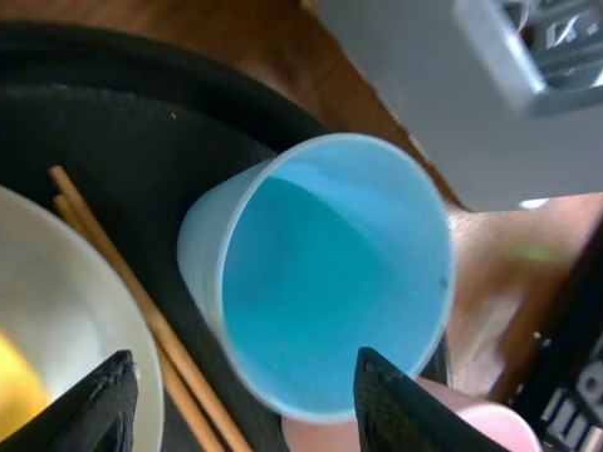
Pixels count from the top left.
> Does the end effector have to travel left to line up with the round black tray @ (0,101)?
Yes.
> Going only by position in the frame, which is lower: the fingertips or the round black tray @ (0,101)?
The fingertips.
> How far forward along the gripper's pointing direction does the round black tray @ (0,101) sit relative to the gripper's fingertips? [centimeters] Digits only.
8.4
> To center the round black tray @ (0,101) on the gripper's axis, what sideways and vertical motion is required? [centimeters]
left by 9.1; up by 4.8
